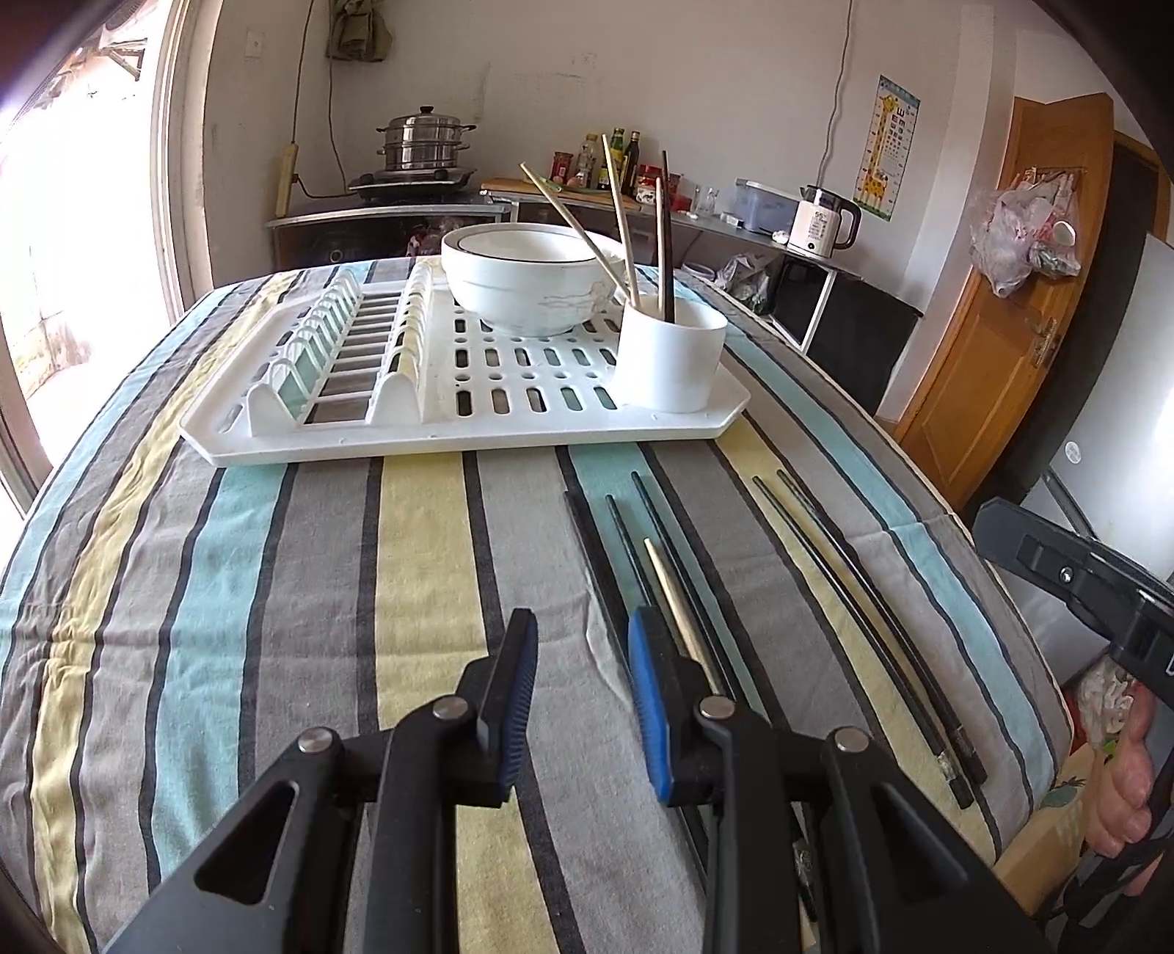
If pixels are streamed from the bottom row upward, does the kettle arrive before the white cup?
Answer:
no
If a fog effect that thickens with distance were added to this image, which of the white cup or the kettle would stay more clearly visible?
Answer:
the white cup
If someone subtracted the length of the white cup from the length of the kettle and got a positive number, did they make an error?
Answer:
no
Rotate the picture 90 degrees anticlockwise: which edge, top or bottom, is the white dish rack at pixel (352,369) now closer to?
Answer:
bottom
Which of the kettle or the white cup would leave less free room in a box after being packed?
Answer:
the kettle
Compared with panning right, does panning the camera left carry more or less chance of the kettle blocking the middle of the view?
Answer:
less
